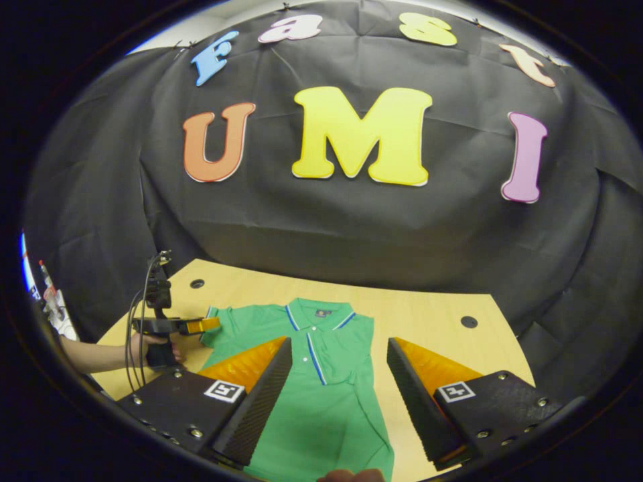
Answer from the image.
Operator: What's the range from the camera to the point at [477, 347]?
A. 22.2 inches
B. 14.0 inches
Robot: B
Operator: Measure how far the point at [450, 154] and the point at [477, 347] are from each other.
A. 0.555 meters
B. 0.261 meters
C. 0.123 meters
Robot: A
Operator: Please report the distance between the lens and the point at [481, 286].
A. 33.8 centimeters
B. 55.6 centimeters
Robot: B
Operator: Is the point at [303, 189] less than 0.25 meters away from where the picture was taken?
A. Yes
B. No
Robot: B
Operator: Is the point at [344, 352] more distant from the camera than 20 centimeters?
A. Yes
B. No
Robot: A
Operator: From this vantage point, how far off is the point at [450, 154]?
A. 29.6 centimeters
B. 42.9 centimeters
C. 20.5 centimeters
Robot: B
